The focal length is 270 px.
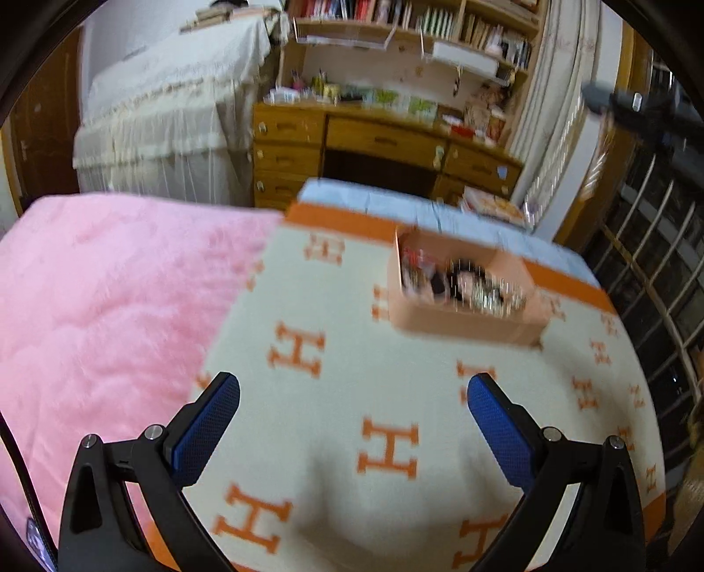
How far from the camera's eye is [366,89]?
46.56 inches

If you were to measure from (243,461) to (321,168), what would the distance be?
1.151m

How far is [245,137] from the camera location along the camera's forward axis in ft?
3.376

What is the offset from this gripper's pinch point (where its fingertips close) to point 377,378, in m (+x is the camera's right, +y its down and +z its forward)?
(0.023, 0.033, 0.094)

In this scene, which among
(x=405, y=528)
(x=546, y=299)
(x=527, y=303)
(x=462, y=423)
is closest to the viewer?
(x=405, y=528)

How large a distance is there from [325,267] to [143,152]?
1426mm

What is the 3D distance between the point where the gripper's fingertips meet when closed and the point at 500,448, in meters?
0.080

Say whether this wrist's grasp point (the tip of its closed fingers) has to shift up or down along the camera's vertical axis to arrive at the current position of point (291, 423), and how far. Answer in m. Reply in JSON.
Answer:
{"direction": "down", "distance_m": 0.060}

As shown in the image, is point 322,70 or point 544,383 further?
point 322,70

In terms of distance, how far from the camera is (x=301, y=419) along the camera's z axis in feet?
0.625

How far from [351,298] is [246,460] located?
0.612ft

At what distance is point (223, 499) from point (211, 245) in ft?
1.601

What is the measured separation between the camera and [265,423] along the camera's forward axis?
18.3cm

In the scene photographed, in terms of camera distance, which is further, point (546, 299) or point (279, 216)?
point (279, 216)

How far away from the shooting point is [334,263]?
0.319 metres

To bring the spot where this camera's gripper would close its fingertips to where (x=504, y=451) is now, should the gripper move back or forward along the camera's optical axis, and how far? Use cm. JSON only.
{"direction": "back", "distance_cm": 5.9}

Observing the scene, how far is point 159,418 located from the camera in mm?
266

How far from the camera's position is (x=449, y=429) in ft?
0.644

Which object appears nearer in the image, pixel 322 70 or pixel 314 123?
pixel 314 123

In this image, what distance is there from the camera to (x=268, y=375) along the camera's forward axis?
21.1 cm

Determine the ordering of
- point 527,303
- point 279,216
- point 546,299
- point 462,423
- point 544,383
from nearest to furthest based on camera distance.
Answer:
point 462,423 < point 544,383 < point 527,303 < point 546,299 < point 279,216

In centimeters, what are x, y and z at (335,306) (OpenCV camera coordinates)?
(-1.5, 0.7, 27.4)

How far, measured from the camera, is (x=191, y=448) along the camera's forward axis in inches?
2.57

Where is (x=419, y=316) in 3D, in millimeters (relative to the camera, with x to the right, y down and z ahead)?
(64, 17, 244)

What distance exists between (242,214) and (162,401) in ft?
1.508

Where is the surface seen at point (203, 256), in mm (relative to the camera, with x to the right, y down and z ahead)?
(-292, -83, 478)

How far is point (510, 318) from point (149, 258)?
635mm
